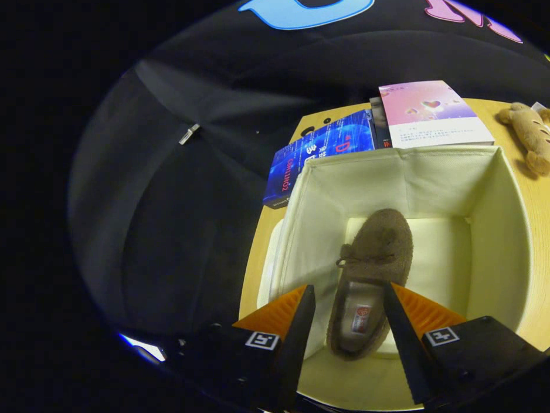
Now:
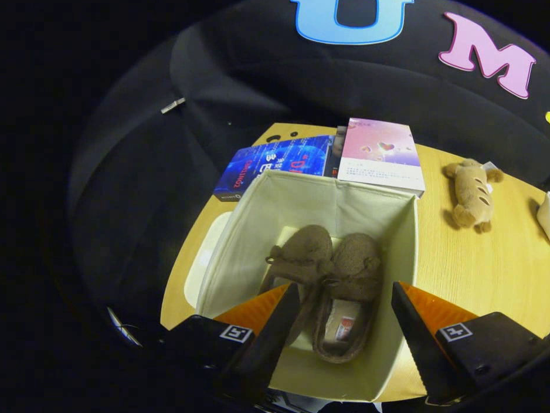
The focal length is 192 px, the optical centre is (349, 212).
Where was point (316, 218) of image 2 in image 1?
[384, 201]
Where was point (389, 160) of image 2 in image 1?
[441, 117]
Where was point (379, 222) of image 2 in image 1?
[461, 188]
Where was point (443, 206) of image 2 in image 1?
[513, 156]
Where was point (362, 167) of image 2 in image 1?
[416, 130]
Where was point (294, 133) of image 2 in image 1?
[326, 119]
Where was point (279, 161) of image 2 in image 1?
[322, 149]
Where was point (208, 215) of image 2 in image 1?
[265, 228]
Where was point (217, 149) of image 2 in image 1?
[257, 160]
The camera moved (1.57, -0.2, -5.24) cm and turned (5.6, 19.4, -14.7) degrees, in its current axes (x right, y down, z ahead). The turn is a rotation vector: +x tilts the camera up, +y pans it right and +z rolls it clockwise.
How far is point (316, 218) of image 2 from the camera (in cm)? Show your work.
In image 1: (384, 201)
Lens distortion: small
With the camera's turn undone = (384, 201) rotated by (-5.6, -19.4, 14.7) degrees = (318, 221)
Disparity in y = 221 - 218 = 3 px, too small to triangulate
Depth by eye ≈ 31.3 cm
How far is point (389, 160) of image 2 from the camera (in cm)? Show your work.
In image 1: (441, 117)
Lens distortion: too large to triangulate
Depth by eye ≈ 36.3 cm
